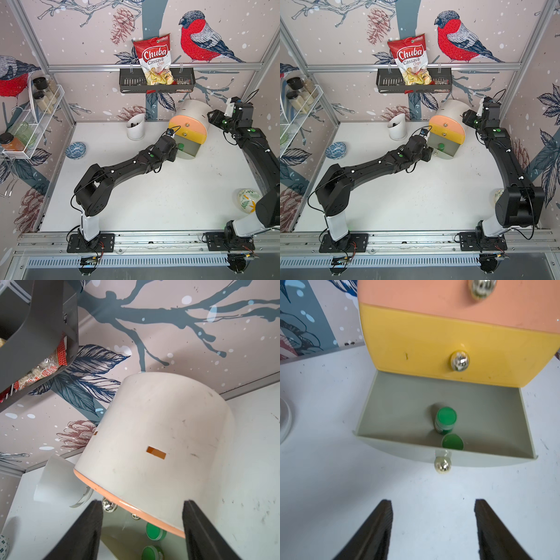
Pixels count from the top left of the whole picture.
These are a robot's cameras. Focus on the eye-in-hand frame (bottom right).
Does reaching the open grey-green drawer at [526, 425] mean moving the hand left or right?
Right.

How far to the side of the end effector does the peach drawer at [431, 302] lie?
Left by 0.2 cm.

vertical gripper-frame offset to the peach drawer at [431, 302]?
Up by 11.1 cm.

Along the approach vector, what's the offset from the TCP to the peach drawer at [431, 302]?
11.0 cm.

